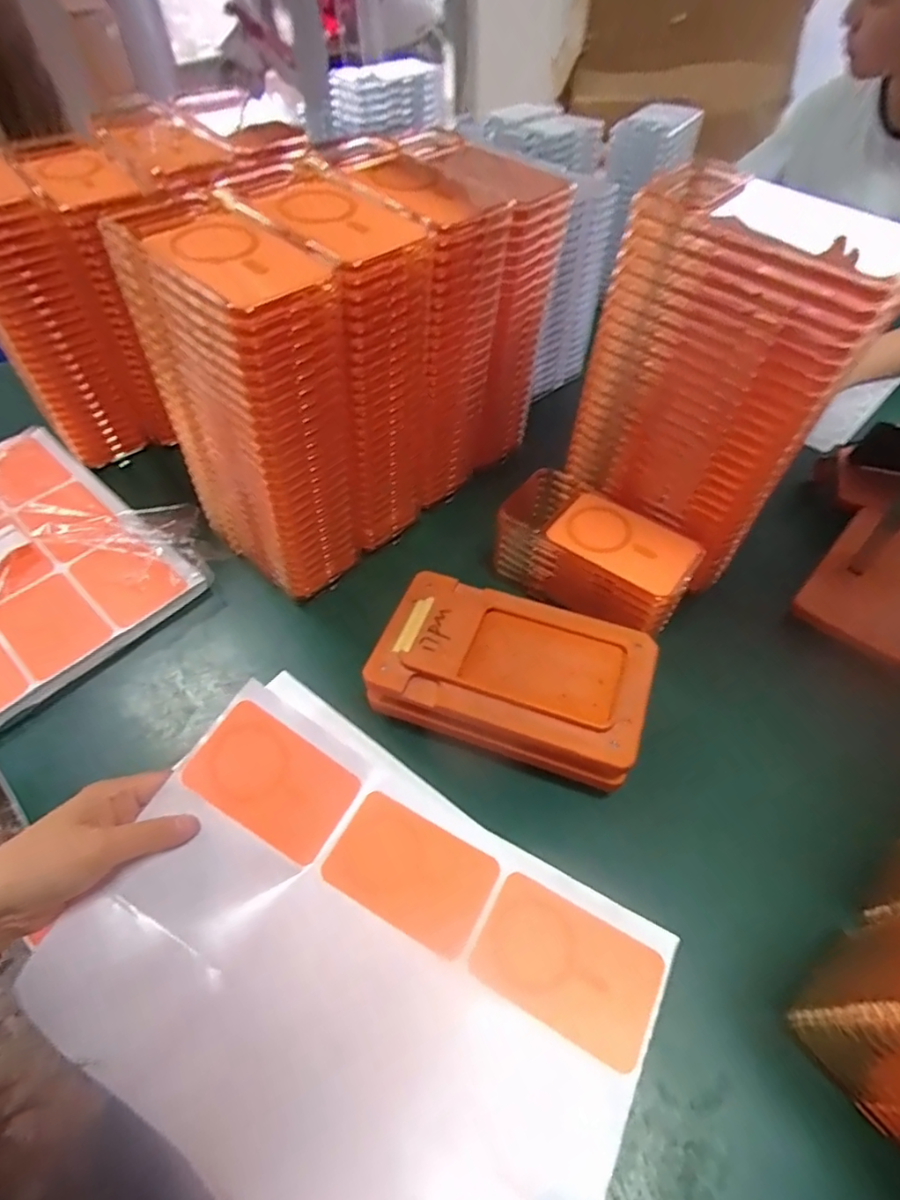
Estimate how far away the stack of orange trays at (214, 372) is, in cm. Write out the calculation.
Edge pixels: (191, 197), (332, 582)
Real size ~ 33.5 cm
Size in the image = sqrt((332 - 191)**2 + (582 - 197)**2) = 410 px
Focal length ~ 600 px
Distance = focal length * real size / size in the image = 600 * 33.5 / 410 = 49.0 cm
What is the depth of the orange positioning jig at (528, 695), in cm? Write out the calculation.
Edge pixels: (379, 637), (644, 725)
Real size ~ 21.6 cm
Size in the image = sqrt((644 - 379)**2 + (725 - 637)**2) = 279 px
Distance = focal length * real size / size in the image = 600 * 21.6 / 279 = 46.5 cm
